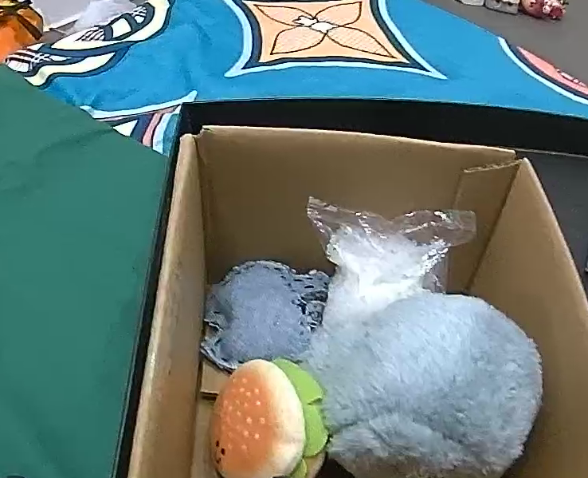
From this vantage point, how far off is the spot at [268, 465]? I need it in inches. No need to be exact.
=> Roughly 8 in from the viewpoint.
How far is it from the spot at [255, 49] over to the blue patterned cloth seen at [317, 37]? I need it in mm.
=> Around 62 mm.
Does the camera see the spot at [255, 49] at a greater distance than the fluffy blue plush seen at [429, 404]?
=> yes
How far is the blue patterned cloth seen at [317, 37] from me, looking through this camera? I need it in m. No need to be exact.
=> Around 0.53 m.
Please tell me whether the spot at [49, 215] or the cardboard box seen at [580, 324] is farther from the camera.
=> The spot at [49, 215], I'd say.
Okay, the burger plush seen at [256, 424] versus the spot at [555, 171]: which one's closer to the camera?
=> The burger plush seen at [256, 424], by the look of it.
